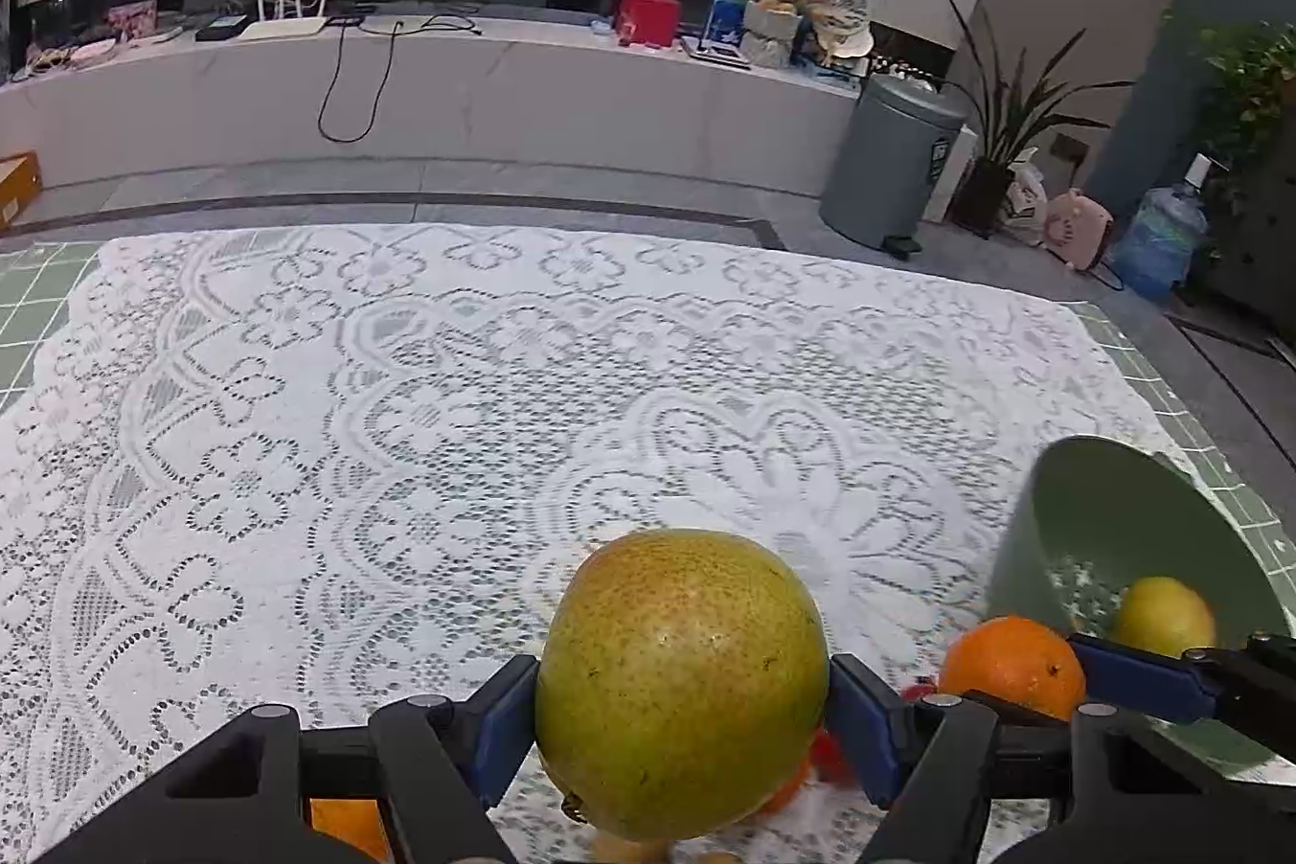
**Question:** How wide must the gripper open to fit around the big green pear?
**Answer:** Around 6.0 centimetres, I'd say.

